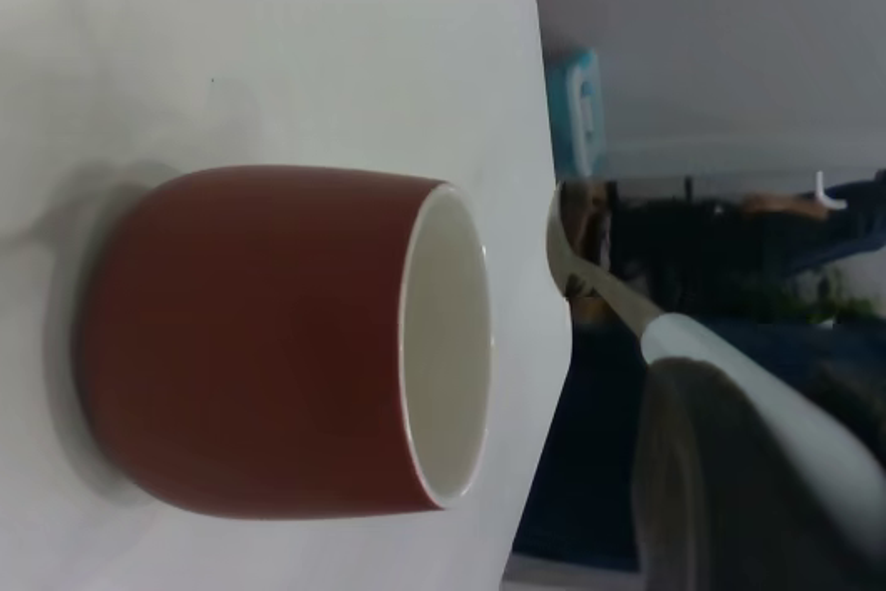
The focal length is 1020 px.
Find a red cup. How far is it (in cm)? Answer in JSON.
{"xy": [287, 341], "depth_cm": 22.4}
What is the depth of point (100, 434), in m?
0.26
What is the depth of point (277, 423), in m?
0.23
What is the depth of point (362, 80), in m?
0.44
